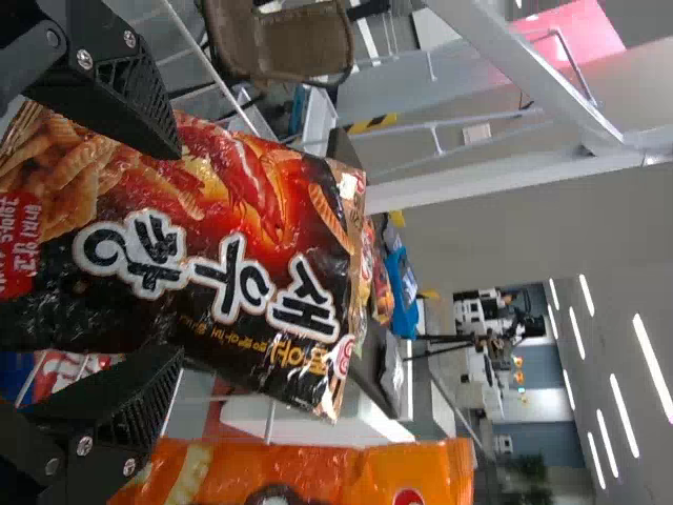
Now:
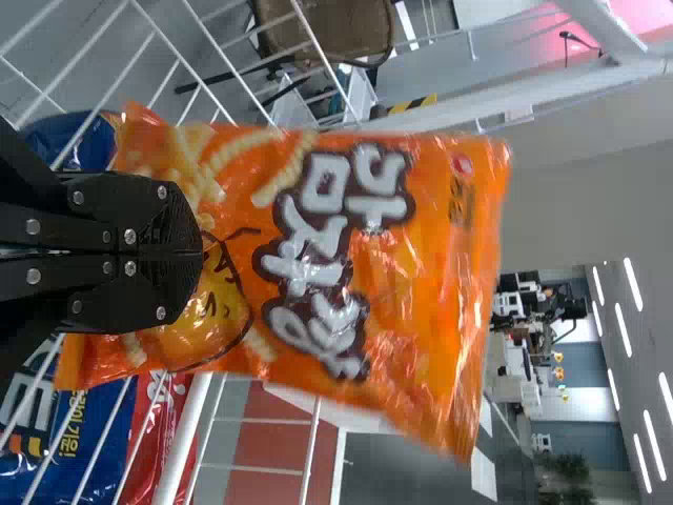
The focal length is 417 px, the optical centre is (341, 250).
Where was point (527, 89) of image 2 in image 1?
[495, 175]
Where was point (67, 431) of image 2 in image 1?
out of view
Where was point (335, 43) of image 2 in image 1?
[293, 64]
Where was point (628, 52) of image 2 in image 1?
[605, 144]
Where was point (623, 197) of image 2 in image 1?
[577, 216]
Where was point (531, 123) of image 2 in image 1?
[489, 144]
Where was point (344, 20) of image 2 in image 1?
[302, 37]
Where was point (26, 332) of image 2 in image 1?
on the gripper
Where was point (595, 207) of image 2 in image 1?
[551, 226]
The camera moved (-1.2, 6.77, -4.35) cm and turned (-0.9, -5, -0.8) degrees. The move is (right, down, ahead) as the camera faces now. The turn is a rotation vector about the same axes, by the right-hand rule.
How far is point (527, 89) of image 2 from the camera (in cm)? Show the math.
Same point in image 1: (495, 175)
Lens distortion: small
With the camera's turn undone = (495, 175) rotated by (0.9, 5, 0.8) degrees = (540, 168)
Parallax in y = 168 - 89 = 79 px
Pixels from centre = 168 - 250 = -82 px
Depth = (focal length * move down - pixels from centre * move ahead) / parallax = (417 * 6.77 - (-82) * (-4.35)) / 79 = (2823.09 - 356.7) / 79 = 2466.39 / 79 = 31.2 cm
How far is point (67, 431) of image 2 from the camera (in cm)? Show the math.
Same point in image 1: out of view, so can't triangulate
Estimated depth: about 23.9 cm
